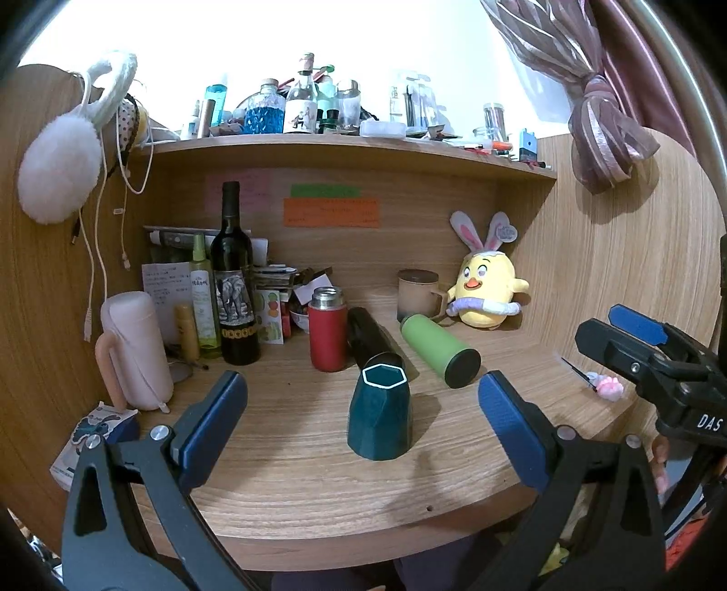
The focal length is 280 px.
distance camera the black flask
Give it in millimeters. Not visible? Then just say can't see it.
The distance from the camera to the black flask is 415 mm.
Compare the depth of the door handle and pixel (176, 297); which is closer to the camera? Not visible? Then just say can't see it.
can't see it
Depth order question: does pixel (291, 345) come after the wine bottle at (234, 282) going away from the camera? Return a boolean. Not visible? Then just say can't see it.
True
Where in the image do you see the dark teal faceted cup, and how far from the camera (in millimeters)? Not visible? Then just say can't see it.
(380, 414), 248 mm
Find the cluttered shelf and give the pixel. Not visible? Then just say can't see it.
(355, 146)
